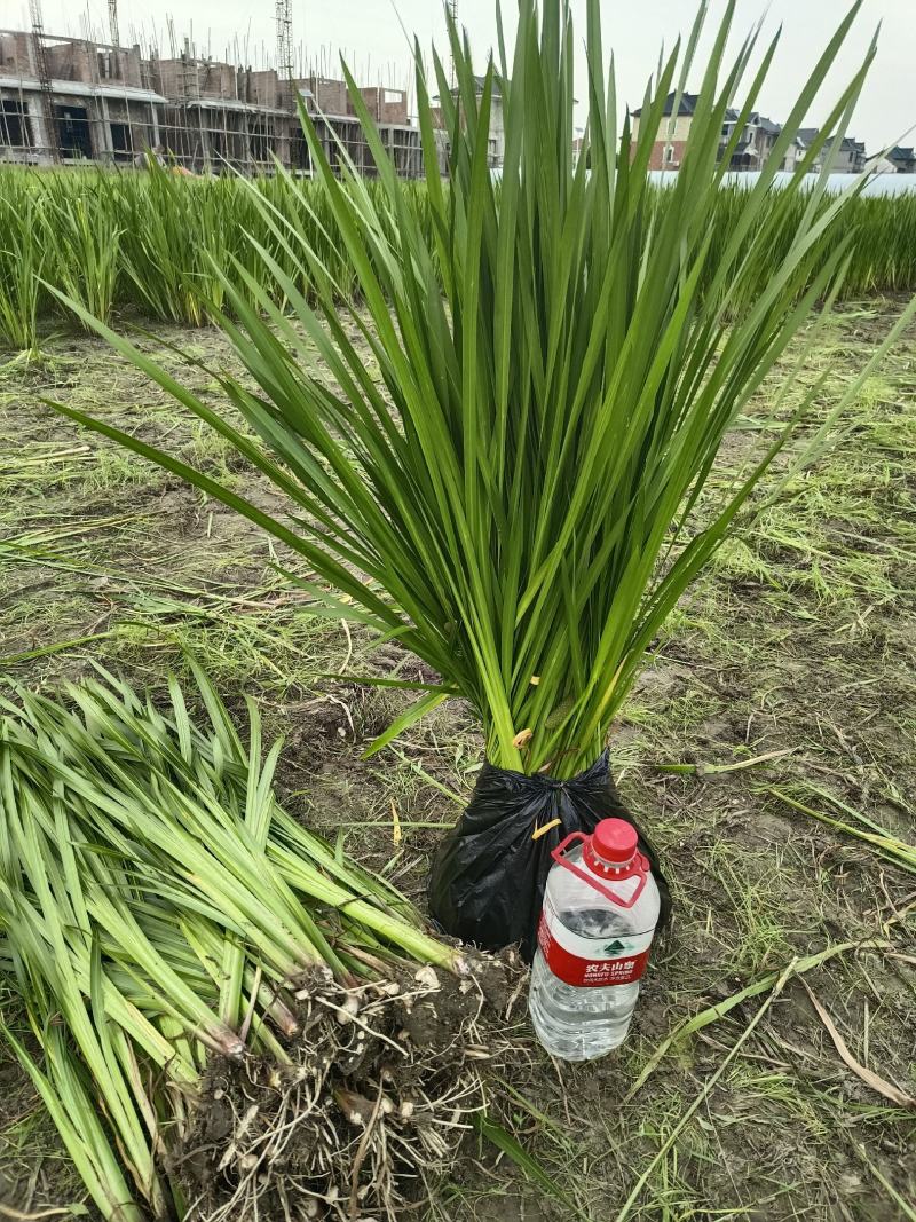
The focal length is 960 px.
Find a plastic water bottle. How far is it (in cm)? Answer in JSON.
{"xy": [591, 941], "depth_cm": 111.0}
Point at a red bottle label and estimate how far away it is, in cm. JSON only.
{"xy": [591, 953], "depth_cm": 110.7}
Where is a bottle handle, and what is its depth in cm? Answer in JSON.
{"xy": [593, 881], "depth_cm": 108.8}
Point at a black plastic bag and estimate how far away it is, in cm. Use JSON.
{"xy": [512, 854], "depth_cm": 123.5}
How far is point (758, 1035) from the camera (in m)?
1.25
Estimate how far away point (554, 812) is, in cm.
122.4
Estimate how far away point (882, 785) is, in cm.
167.2
